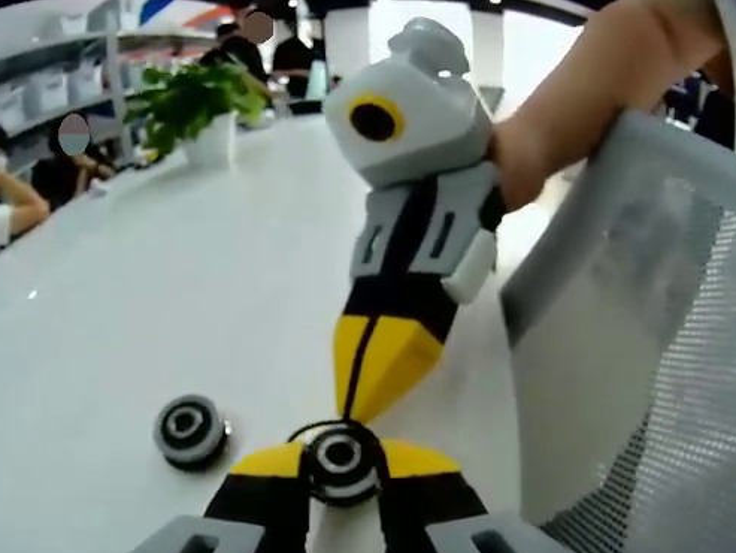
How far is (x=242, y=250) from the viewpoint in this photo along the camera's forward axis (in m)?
0.323

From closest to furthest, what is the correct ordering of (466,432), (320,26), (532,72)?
1. (466,432)
2. (320,26)
3. (532,72)

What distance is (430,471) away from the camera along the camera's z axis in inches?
3.09

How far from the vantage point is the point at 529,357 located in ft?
0.742

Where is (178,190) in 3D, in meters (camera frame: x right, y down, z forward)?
(-0.390, -0.187, 0.561)

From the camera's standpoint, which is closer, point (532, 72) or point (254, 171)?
point (254, 171)

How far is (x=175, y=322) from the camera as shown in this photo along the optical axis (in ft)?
0.745

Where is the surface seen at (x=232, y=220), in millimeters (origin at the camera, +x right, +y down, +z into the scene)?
(-182, -78, 398)

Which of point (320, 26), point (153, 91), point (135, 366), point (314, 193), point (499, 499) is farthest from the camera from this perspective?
point (320, 26)

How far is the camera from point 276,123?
4.747 feet

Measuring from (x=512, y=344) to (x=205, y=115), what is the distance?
738 millimetres

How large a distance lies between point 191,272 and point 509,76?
5415 millimetres

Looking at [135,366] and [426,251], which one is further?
[135,366]

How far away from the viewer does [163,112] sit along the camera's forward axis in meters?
0.556

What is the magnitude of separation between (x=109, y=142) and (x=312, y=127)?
2.093 metres

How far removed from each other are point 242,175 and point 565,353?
0.620 m

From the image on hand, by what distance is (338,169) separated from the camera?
576mm

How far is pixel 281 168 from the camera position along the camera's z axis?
61.8 centimetres

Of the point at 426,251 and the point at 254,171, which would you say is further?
the point at 254,171

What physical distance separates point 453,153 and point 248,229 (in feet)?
0.970

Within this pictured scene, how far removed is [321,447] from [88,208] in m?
0.887

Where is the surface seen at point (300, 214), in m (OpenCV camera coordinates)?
(-0.085, -0.081, 0.398)

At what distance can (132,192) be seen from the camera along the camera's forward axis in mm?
621
